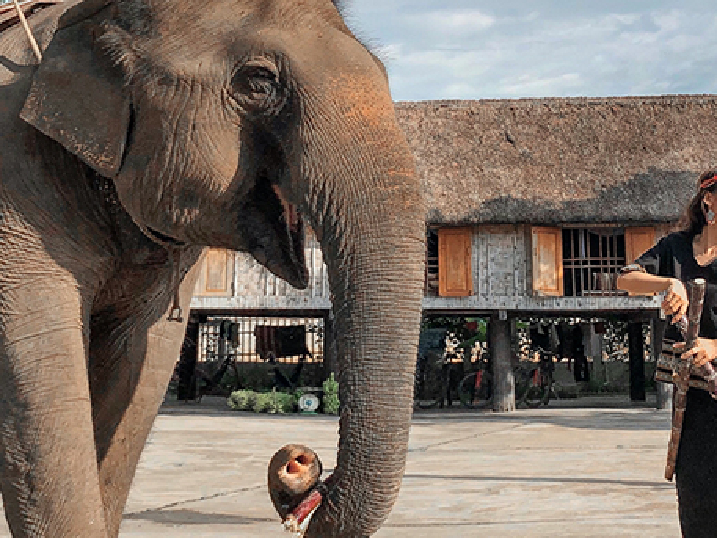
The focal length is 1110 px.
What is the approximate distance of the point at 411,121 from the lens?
23.5 m

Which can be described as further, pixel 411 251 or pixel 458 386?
pixel 458 386

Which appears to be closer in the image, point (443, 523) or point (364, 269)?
point (364, 269)

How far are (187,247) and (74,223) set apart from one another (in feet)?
1.17

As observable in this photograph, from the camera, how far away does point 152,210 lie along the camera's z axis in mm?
2969

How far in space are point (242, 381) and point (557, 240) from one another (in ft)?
30.2

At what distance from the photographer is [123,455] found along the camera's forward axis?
12.0ft

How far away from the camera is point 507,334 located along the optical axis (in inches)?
899

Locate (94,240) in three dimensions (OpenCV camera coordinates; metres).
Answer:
(-0.76, -0.08, 3.27)

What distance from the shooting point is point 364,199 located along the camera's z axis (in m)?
2.65

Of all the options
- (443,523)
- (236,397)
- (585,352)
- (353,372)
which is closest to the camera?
(353,372)

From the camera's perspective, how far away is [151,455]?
12.2m

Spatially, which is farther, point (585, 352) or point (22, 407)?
point (585, 352)

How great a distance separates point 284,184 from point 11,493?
1.11 m

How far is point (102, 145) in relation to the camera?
3013mm

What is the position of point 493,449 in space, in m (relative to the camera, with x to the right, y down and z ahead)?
(1.56, 2.08, 12.82)

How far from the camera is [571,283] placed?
2207cm

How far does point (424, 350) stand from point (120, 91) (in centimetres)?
2506

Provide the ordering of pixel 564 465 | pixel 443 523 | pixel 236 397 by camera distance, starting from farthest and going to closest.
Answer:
pixel 236 397 > pixel 564 465 > pixel 443 523

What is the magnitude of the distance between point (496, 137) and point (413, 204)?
20.7 m

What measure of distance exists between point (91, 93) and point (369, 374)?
45.6 inches

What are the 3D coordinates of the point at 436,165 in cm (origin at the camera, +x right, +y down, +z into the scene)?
(161, -212, 2262)

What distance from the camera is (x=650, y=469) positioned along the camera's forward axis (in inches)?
393
